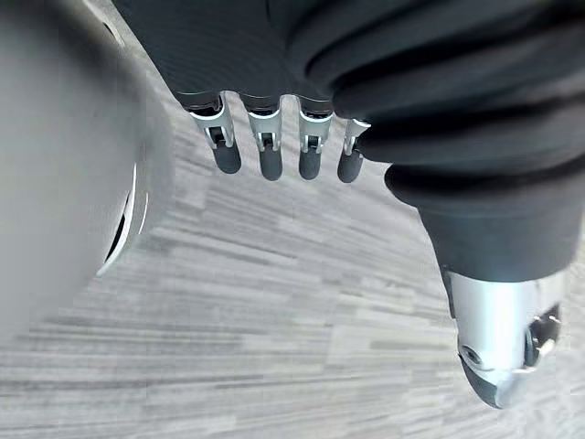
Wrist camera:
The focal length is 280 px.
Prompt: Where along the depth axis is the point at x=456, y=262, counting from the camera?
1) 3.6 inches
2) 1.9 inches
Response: 1

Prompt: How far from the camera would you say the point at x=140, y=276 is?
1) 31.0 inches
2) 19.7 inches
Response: 2

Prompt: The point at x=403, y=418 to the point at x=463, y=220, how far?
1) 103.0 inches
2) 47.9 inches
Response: 2

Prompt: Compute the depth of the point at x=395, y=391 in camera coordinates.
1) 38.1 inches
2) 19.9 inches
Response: 1

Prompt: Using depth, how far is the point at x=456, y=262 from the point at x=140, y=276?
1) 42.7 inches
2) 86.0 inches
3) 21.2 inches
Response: 3

